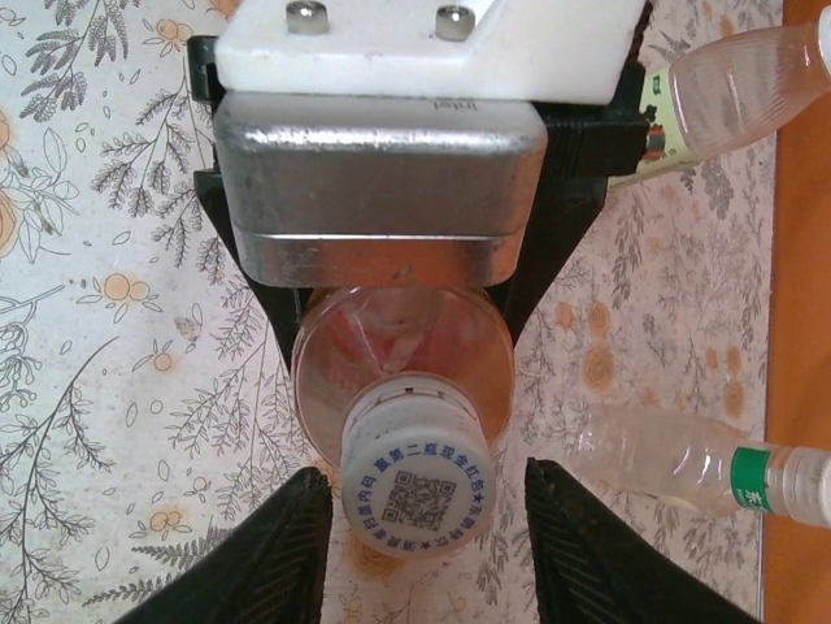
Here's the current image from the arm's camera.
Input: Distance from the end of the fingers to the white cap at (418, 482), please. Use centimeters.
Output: 0.6 centimeters
